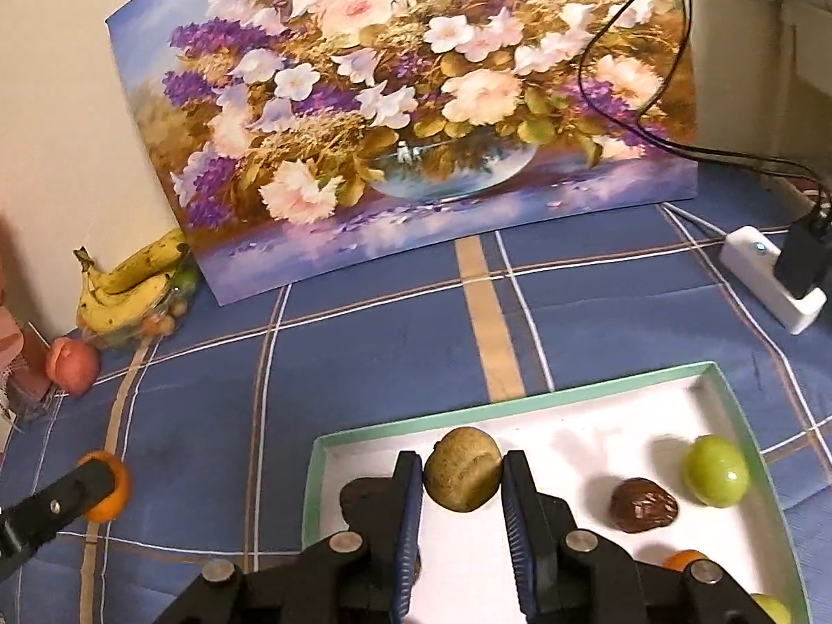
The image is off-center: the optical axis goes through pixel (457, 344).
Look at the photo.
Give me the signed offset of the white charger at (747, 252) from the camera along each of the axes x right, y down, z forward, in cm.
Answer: 27.7, -9.8, 31.8
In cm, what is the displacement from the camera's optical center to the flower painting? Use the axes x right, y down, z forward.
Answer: -9.4, -25.1, 31.9
